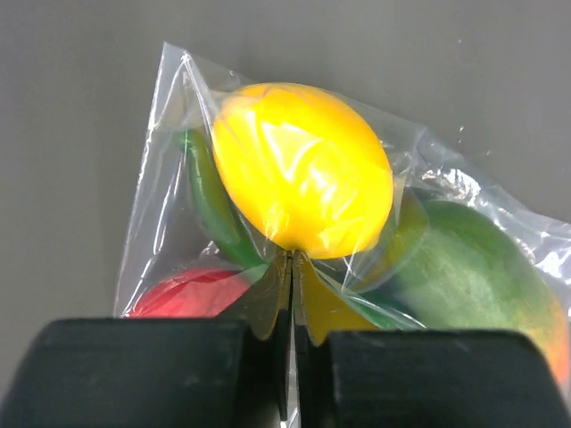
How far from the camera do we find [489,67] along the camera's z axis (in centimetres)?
18.4

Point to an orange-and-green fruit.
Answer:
(474, 275)

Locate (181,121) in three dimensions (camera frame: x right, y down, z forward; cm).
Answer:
(-5.4, -4.6, 17.4)

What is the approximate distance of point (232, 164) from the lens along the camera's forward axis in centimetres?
14.1

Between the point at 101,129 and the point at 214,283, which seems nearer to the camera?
the point at 214,283

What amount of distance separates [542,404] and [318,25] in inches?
7.20

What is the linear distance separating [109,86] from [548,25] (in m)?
0.23

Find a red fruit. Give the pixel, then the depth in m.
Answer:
[188,292], 0.148 m

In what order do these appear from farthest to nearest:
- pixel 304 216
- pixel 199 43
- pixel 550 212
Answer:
pixel 550 212
pixel 199 43
pixel 304 216

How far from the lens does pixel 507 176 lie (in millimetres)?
195

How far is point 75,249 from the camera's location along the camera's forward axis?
18.7 centimetres

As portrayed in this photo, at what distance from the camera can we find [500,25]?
0.18m

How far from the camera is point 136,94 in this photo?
17.5 cm

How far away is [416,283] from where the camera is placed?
0.559 ft

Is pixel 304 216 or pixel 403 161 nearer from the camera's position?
pixel 304 216

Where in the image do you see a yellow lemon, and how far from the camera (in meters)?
(302, 169), 0.132 meters

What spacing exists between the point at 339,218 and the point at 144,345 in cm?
10.9

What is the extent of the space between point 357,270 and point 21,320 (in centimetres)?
18.7

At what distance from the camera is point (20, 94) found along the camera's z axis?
172mm

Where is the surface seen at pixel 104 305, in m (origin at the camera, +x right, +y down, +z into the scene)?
(-0.104, 0.051, 0.194)
